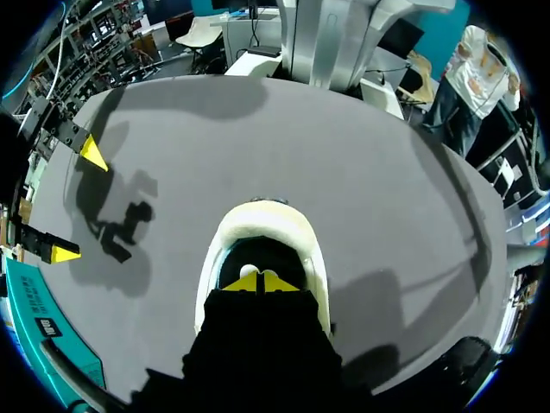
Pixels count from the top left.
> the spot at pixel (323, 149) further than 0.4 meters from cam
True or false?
False.
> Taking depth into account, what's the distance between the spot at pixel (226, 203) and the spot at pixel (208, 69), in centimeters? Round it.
~160 centimeters.
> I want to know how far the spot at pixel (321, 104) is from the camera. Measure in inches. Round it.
~11 inches.
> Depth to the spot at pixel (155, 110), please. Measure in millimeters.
~269 millimeters.
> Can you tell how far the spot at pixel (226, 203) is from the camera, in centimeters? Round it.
~21 centimeters.
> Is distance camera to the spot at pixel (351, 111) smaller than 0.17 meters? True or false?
False.
